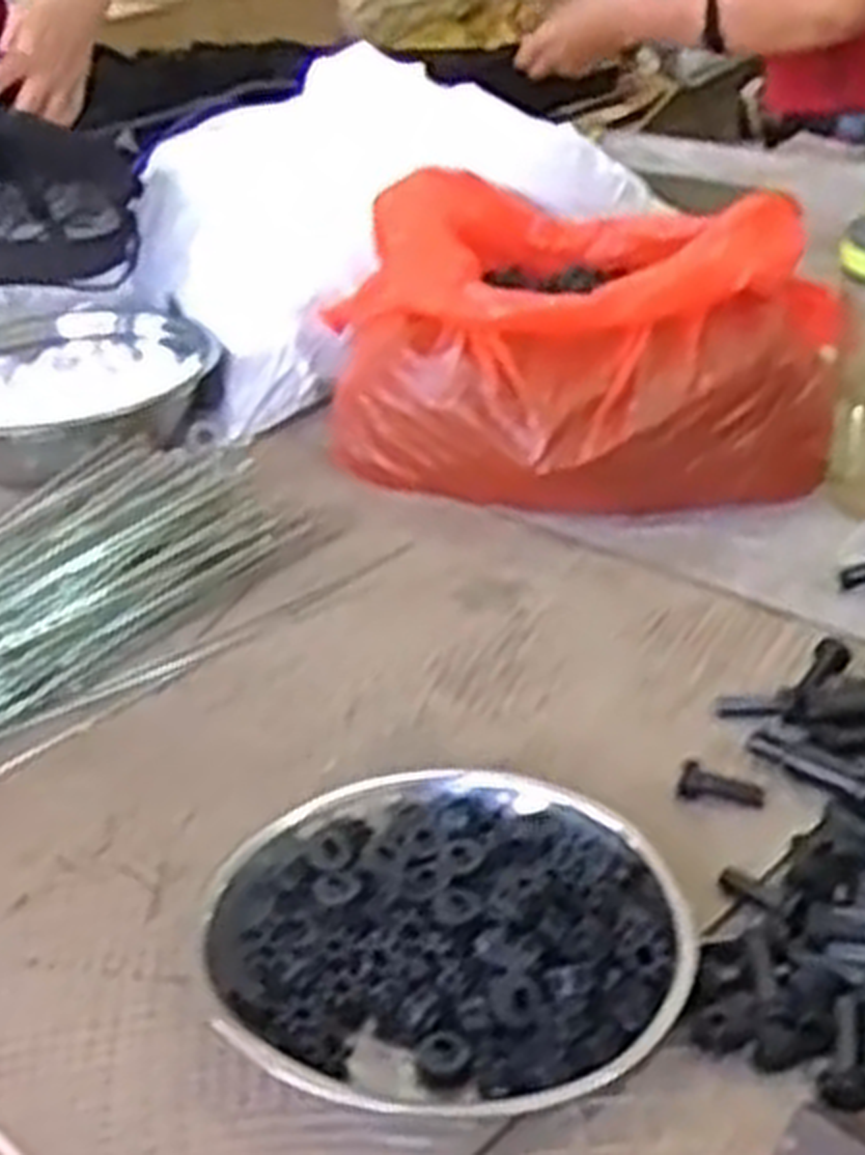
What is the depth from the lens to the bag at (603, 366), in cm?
96.7
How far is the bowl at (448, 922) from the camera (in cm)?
59.3
